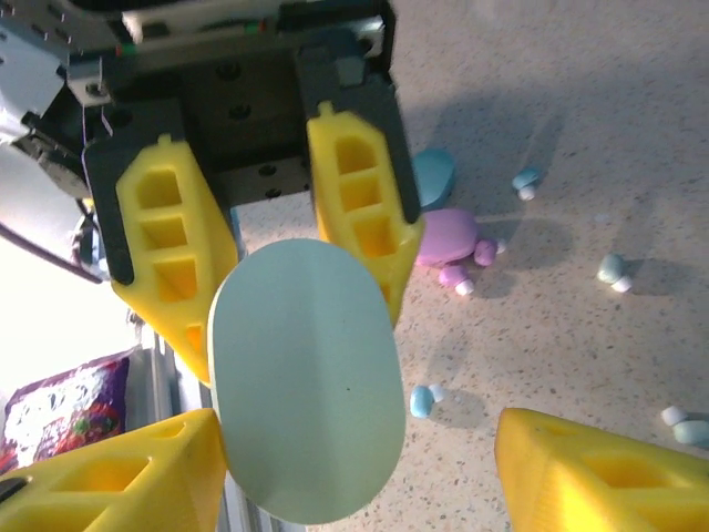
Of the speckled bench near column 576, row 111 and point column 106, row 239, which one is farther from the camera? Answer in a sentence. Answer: In terms of distance to the camera, between point column 106, row 239 and the speckled bench near column 576, row 111 the larger belongs to the speckled bench near column 576, row 111.
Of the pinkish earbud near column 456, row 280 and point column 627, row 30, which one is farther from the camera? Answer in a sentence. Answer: In terms of distance to the camera, between point column 627, row 30 and the pinkish earbud near column 456, row 280 the larger belongs to point column 627, row 30.
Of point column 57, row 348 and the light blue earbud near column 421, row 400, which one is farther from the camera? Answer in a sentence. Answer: In terms of distance to the camera, between the light blue earbud near column 421, row 400 and point column 57, row 348 the larger belongs to point column 57, row 348.
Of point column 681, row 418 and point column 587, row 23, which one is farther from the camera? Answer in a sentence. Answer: In terms of distance to the camera, between point column 587, row 23 and point column 681, row 418 the larger belongs to point column 587, row 23.
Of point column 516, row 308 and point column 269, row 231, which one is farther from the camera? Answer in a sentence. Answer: In terms of distance to the camera, between point column 269, row 231 and point column 516, row 308 the larger belongs to point column 269, row 231.
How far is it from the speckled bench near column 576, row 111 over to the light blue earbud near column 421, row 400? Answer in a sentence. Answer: From the speckled bench near column 576, row 111 to the light blue earbud near column 421, row 400 it is 28.2 cm.
